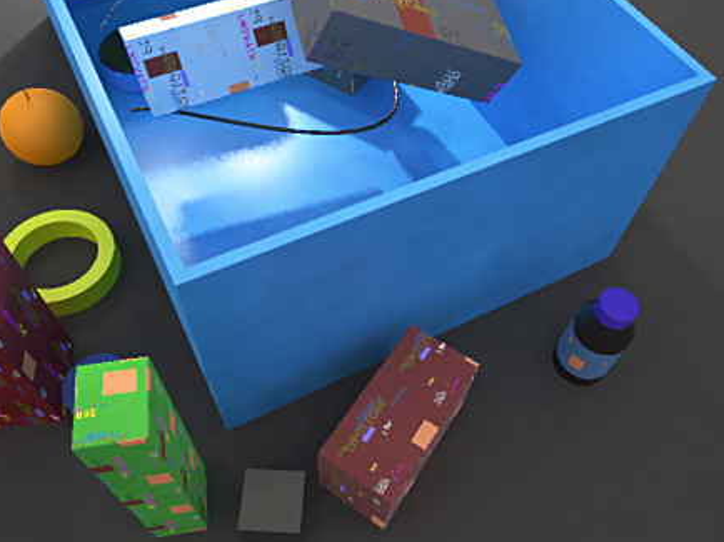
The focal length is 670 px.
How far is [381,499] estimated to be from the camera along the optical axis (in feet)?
1.475

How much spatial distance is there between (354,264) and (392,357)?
0.102m

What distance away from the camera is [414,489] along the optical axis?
52.2 centimetres

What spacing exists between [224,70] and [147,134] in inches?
6.78

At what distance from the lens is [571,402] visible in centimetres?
56.9

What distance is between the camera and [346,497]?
50.2cm

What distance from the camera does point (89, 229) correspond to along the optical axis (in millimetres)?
623

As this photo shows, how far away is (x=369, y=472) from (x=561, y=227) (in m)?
0.254

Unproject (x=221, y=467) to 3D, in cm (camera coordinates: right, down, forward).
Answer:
(-11.2, 15.6, 52.6)

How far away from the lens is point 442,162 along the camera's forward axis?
2.348 feet

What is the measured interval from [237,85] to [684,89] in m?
0.366

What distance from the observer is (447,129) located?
2.442 ft

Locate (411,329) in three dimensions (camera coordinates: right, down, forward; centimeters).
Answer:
(3.9, 4.6, 51.7)

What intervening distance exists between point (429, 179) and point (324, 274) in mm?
89

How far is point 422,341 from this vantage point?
1.680 ft

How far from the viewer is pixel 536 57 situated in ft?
2.081

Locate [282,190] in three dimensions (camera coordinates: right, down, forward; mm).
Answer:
(-81, -82, 684)
